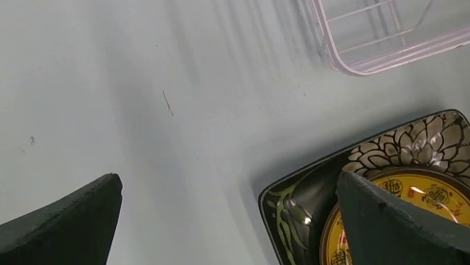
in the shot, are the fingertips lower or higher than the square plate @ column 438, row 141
lower
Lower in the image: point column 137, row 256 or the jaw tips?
point column 137, row 256
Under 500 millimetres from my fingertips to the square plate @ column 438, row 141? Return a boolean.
true
